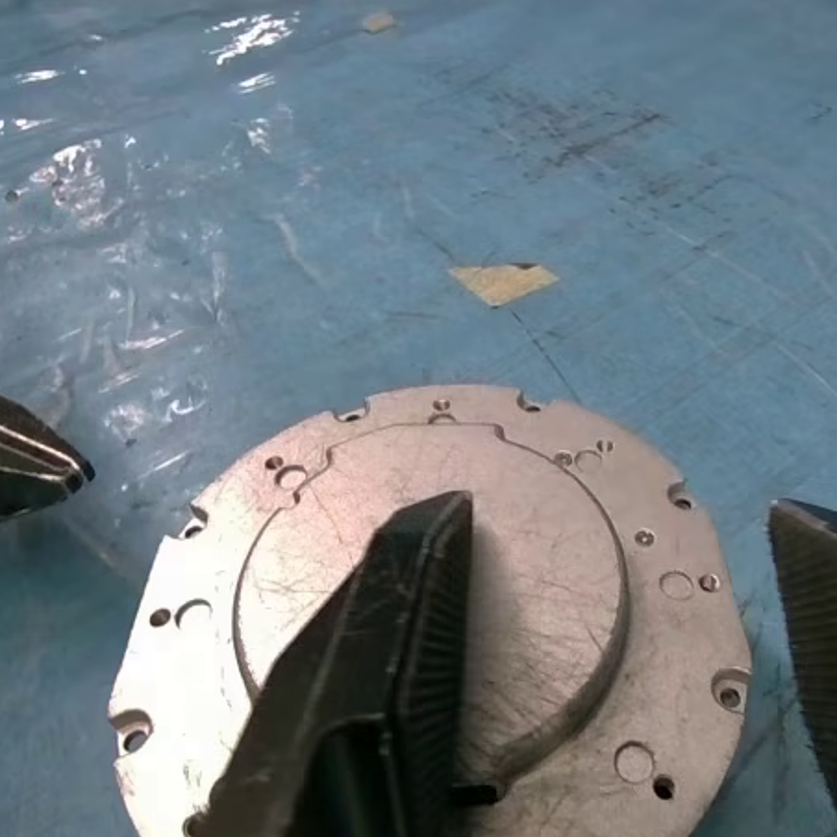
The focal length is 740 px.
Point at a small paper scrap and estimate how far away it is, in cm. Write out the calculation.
Position in the image: (497, 286)
Endpoints: (466, 287), (555, 281)
Apparent size = sqrt((555 - 466)^2 + (287 - 281)^2) = 89 px
Real size ≈ 2.8 cm
Depth = focal length * real size / apparent size = 740 * 2.8 / 89 = 23.3 cm
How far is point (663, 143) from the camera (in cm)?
28.5
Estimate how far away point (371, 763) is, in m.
0.06
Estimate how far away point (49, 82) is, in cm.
38.4
